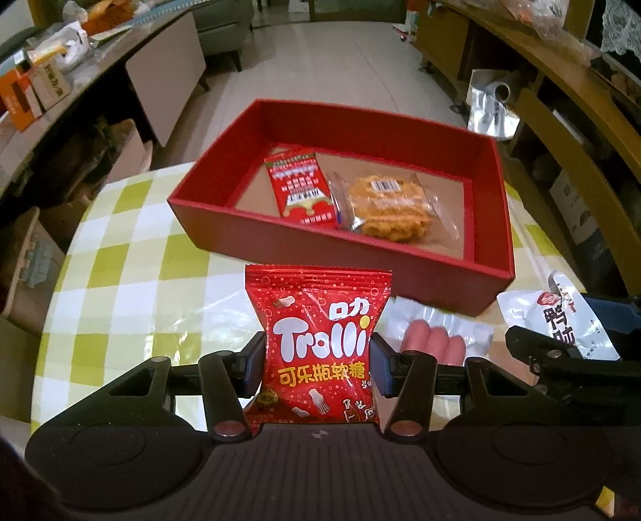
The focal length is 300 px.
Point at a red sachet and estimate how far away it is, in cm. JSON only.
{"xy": [303, 184], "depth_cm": 30.7}
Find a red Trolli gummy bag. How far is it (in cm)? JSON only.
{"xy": [321, 344], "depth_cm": 13.6}
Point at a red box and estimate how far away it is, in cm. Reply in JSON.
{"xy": [492, 225], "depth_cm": 23.2}
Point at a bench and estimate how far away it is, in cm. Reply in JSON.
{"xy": [120, 247], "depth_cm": 29.5}
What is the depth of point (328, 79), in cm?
100.3
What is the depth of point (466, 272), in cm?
18.8
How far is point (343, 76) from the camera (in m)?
1.015
